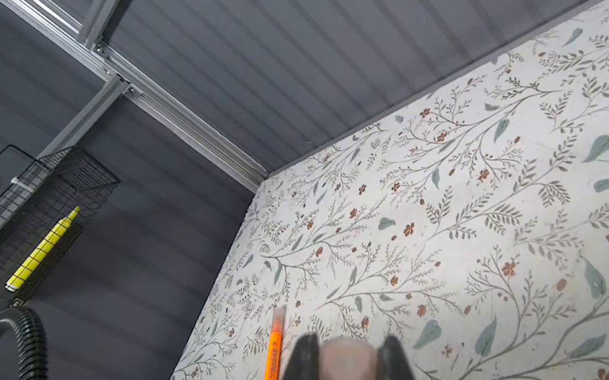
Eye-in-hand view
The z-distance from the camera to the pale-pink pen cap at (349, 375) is 8.2 centimetres.
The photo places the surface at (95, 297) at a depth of 77.6 centimetres.
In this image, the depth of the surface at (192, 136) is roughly 93.9 centimetres.
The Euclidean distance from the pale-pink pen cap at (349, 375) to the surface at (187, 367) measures 72.4 centimetres.
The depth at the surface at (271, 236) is 76.4 centimetres.
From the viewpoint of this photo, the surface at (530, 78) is 43.1 centimetres away.
